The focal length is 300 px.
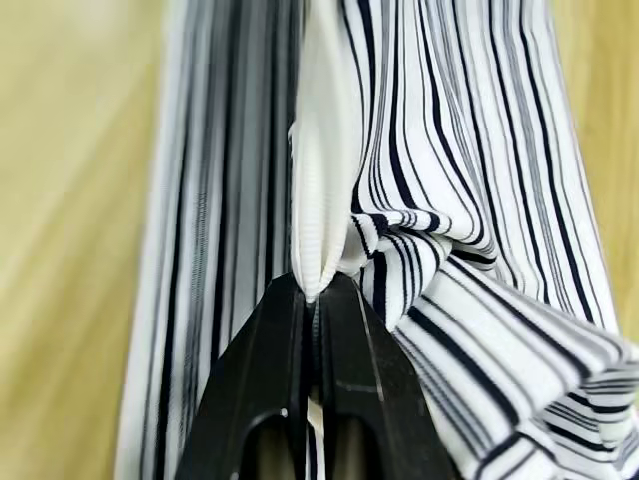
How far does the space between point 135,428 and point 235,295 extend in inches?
2.28

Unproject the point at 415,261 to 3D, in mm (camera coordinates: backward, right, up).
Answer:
(-105, 34, -1)

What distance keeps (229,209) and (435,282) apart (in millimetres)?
88

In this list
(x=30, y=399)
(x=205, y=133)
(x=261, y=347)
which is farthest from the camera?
(x=205, y=133)

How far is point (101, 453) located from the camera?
0.348 feet

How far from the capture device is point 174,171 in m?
0.130

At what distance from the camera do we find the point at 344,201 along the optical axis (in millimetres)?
82

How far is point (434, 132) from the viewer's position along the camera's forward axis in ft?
0.459

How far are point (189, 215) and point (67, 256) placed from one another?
0.047 metres

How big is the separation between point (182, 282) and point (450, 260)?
0.105 metres

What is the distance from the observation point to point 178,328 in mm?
118

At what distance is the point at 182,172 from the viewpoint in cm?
13.0

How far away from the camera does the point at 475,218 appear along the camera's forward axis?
130 mm

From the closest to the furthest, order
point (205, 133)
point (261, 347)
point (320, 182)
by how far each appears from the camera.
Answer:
point (261, 347) → point (320, 182) → point (205, 133)

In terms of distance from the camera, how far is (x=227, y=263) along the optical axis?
125mm

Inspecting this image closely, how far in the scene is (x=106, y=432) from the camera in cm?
10.7

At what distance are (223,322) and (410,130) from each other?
11.6 centimetres

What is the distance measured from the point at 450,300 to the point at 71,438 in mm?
140

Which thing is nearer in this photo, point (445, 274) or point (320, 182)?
point (320, 182)

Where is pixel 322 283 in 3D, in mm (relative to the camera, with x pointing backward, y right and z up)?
(-77, 1, -7)

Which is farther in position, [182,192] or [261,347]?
[182,192]

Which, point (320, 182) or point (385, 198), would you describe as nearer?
point (320, 182)

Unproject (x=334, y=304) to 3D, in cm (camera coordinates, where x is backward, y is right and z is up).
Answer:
(-7.2, 0.4, -1.1)
